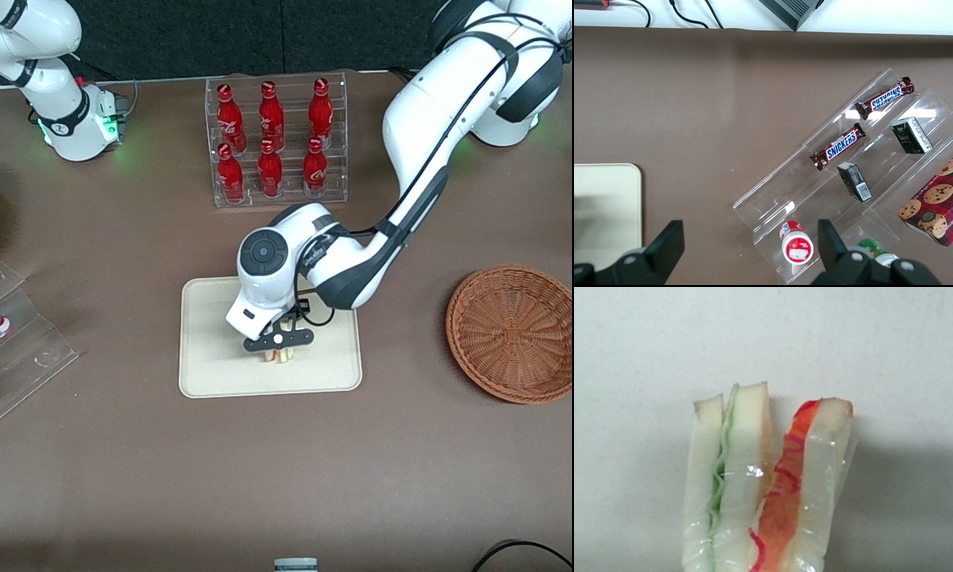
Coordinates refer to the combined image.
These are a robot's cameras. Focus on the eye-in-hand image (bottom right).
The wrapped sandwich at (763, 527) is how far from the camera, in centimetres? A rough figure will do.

Its depth is about 13 centimetres.

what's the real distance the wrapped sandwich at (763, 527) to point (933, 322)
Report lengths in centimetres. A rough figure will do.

~11 centimetres

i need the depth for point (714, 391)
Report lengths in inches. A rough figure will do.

Around 7 inches.

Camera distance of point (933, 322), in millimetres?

Roughly 181 millimetres.

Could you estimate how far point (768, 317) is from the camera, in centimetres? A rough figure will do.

I'd estimate 18 centimetres.

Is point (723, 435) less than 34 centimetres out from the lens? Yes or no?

yes

